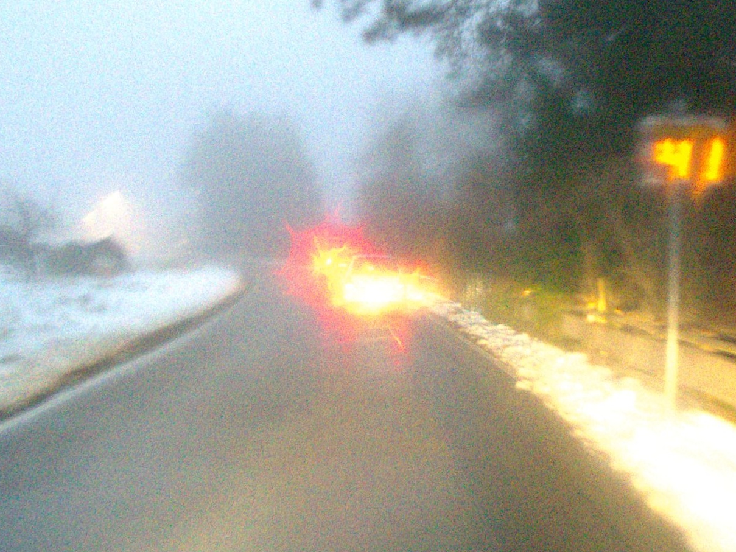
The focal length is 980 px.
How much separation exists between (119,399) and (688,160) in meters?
6.11

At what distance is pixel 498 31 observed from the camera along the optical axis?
1782 centimetres

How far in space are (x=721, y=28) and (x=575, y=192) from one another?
116 inches

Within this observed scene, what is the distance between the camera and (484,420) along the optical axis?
30.3ft

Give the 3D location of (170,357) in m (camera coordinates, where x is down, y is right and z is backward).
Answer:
(1.09, -2.77, -14.15)

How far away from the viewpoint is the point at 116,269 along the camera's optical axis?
136 feet

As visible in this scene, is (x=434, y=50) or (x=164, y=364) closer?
(x=164, y=364)

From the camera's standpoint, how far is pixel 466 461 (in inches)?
289

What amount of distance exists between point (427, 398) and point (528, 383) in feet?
6.01

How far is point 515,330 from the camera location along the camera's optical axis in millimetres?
19326

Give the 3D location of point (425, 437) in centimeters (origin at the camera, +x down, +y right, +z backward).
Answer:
(130, 48, -828)

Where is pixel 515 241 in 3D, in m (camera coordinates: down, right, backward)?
(-0.66, 2.97, -19.67)

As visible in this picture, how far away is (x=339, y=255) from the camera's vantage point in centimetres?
4003

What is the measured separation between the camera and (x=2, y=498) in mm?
6270

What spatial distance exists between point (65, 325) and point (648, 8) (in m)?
12.5

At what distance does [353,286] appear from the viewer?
23623mm

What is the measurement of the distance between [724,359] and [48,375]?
7.58 metres

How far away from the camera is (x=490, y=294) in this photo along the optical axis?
22663mm

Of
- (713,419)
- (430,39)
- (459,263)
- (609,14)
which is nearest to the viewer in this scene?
(713,419)

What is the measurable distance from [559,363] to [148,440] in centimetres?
683

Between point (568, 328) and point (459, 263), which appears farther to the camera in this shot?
point (459, 263)

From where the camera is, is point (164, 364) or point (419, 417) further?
point (164, 364)

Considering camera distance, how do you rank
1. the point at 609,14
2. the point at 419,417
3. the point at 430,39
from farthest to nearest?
the point at 430,39, the point at 609,14, the point at 419,417
